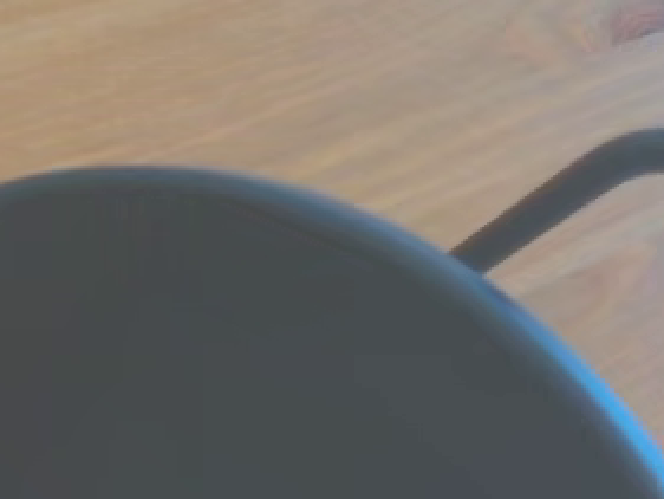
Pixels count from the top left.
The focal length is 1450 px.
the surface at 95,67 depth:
28.9 cm
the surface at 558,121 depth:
33.3 cm
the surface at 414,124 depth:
31.5 cm
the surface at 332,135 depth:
30.4 cm
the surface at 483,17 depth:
34.1 cm
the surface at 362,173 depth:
30.2 cm
